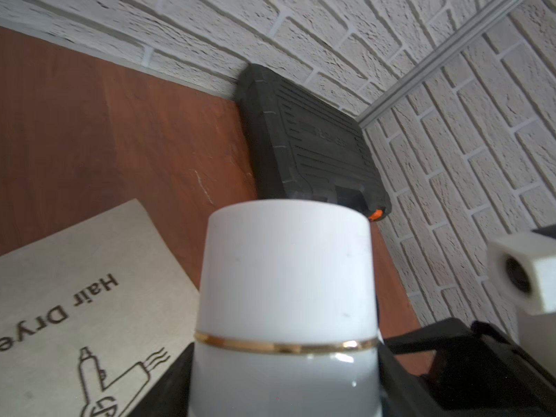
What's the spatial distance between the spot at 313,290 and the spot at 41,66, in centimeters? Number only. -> 39.0
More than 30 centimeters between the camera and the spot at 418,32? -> Yes
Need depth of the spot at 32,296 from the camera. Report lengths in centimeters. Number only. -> 19.7
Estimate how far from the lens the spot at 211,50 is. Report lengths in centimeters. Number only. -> 40.3
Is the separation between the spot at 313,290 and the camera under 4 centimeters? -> No
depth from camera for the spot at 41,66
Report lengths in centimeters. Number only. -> 27.9
